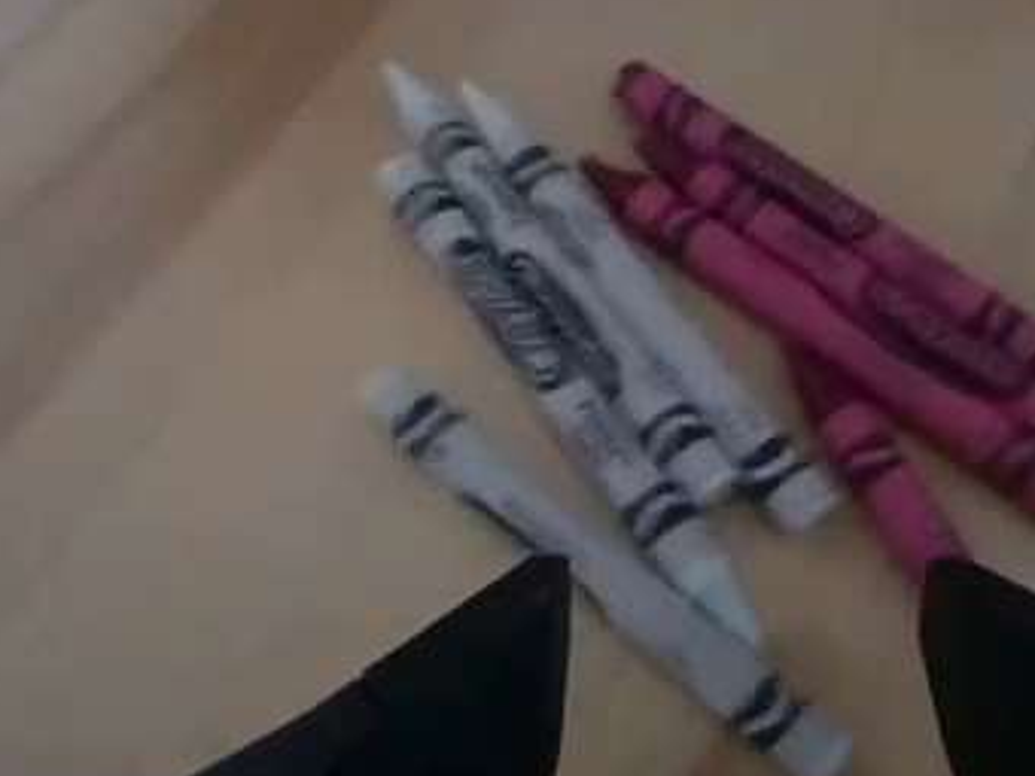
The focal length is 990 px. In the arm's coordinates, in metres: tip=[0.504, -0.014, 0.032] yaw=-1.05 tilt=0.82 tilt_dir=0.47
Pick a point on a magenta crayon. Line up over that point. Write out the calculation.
Magenta crayon: at (999, 451)
Where the gripper would land: (733, 655)
Error right in the image ~ 0.039 m
Error up in the image ~ 0.028 m
Image right, in the arm's axes = (cos(yaw), sin(yaw)) = (cos(-1.05), sin(-1.05)) = (0.498, -0.867)
Image up, in the arm's axes = (-sin(yaw), cos(yaw)) = (0.867, 0.498)
Move = error right * image right + error up * image up = 0.039 * (0.498, -0.867) + 0.028 * (0.867, 0.498) = (0.044, -0.020) m
New position = tip + move = (0.504, -0.014) + (0.044, -0.020) = (0.548, -0.034) m
Length of the move = sqrt(0.044**2 + (-0.020)**2) = 0.048 m
Lined up before moving (within 0.02 m)? 0.048 >= 0.02, so no
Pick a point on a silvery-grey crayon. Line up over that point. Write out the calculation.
Silvery-grey crayon: at (674, 637)
Where the gripper would land: (733, 655)
Error right in the image ~ -0.007 m
Error up in the image ~ 0.003 m
Image right, in the arm's axes = (cos(yaw), sin(yaw)) = (cos(-1.05), sin(-1.05)) = (0.498, -0.867)
Image up, in the arm's axes = (-sin(yaw), cos(yaw)) = (0.867, 0.498)
Move = error right * image right + error up * image up = -0.007 * (0.498, -0.867) + 0.003 * (0.867, 0.498) = (-0.001, 0.008) m
New position = tip + move = (0.504, -0.014) + (-0.001, 0.008) = (0.503, -0.006) m
Length of the move = sqrt((-0.001)**2 + 0.008**2) = 0.008 m
Lined up before moving (within 0.02 m)? 0.008 < 0.02, so yes
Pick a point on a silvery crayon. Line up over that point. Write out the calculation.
Silvery crayon: at (783, 482)
Where the gripper would land: (733, 655)
Error right in the image ~ 0.008 m
Error up in the image ~ 0.024 m
Image right, in the arm's axes = (cos(yaw), sin(yaw)) = (cos(-1.05), sin(-1.05)) = (0.498, -0.867)
Image up, in the arm's axes = (-sin(yaw), cos(yaw)) = (0.867, 0.498)
Move = error right * image right + error up * image up = 0.008 * (0.498, -0.867) + 0.024 * (0.867, 0.498) = (0.025, 0.005) m
New position = tip + move = (0.504, -0.014) + (0.025, 0.005) = (0.529, -0.009) m
Length of the move = sqrt(0.025**2 + 0.005**2) = 0.025 m
Lined up before moving (within 0.02 m)? 0.025 >= 0.02, so no
